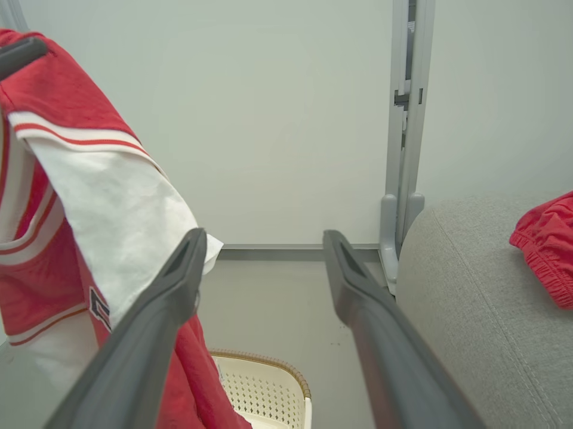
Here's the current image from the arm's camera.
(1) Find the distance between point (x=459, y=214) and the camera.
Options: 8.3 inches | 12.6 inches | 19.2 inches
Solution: 19.2 inches
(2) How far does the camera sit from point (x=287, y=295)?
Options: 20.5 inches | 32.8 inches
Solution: 32.8 inches
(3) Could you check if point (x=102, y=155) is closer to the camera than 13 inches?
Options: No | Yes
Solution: Yes
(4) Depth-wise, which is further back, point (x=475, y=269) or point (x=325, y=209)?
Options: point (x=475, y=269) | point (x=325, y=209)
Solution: point (x=325, y=209)
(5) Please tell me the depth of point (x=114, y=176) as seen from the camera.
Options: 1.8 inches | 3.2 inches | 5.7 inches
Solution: 5.7 inches
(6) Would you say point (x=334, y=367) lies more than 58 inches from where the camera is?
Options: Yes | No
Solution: No
